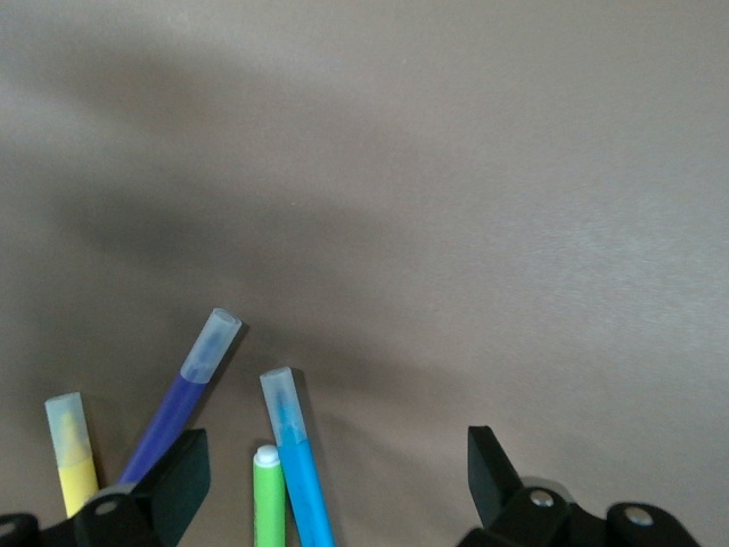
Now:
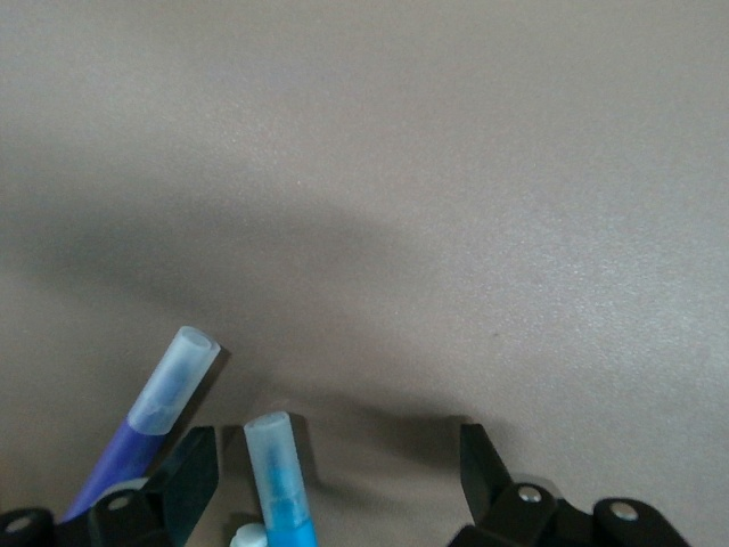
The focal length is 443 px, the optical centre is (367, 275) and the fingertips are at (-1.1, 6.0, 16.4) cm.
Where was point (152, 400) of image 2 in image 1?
[196, 360]
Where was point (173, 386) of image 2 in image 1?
[210, 350]
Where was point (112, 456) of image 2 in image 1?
[168, 403]
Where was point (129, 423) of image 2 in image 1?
[181, 374]
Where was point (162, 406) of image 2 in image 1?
[203, 363]
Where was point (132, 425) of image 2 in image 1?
[183, 376]
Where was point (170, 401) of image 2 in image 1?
[208, 360]
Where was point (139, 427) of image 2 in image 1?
[188, 377]
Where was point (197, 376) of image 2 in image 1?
[226, 343]
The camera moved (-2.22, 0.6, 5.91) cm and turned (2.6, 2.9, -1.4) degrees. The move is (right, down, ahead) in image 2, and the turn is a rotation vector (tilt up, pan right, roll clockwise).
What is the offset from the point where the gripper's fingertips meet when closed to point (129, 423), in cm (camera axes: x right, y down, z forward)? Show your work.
Match in image 1: (181, 374)
Lens distortion: small
With the camera's turn undone = (181, 374) rotated by (-2.6, -2.9, 1.4) degrees = (149, 393)
Parallax in y = 393 − 423 = -30 px
Pixels from centre = 393 − 275 = 118 px
Depth = (focal length × move down − pixels from centre × move ahead) / parallax = (443 × 0.6 − 118 × 5.91) / (-30) = (265.8 − 697.38) / (-30) = -431.58 / (-30) = 14.4 cm
Right of the camera = (x − centre x) × depth / focal length = (129 − 367) × 14.4 / 443 = -7.7 cm
Down from the camera = (y − centre y) × depth / focal length = (423 − 275) × 14.4 / 443 = 4.8 cm
From the fingertips = (right, down, depth) − fingertips = (-7.7, 4.8, 14.4) − (-1.1, 6.0, 16.4) = (-6.6, -1.2, -2.0) cm
Would the fingertips close on that exact spot? no
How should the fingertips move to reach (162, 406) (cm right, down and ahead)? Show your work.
Match in image 1: (203, 363)
Lens distortion: small
With the camera's turn undone = (203, 363) rotated by (-2.6, -2.9, 1.4) degrees = (173, 382)
Parallax in y = 382 − 406 = -24 px
Pixels from centre = 382 − 275 = 107 px
Depth = (focal length × move down − pixels from centre × move ahead) / parallax = (443 × 0.6 − 107 × 5.91) / (-24) = (265.8 − 632.37) / (-24) = -366.57 / (-24) = 15.3 cm
Right of the camera = (x − centre x) × depth / focal length = (162 − 367) × 15.3 / 443 = -7.1 cm
Down from the camera = (y − centre y) × depth / focal length = (406 − 275) × 15.3 / 443 = 4.5 cm
From the fingertips = (right, down, depth) − fingertips = (-7.1, 4.5, 15.3) − (-1.1, 6.0, 16.4) = (-6.0, -1.5, -1.1) cm
Would the fingertips close on that exact spot? no
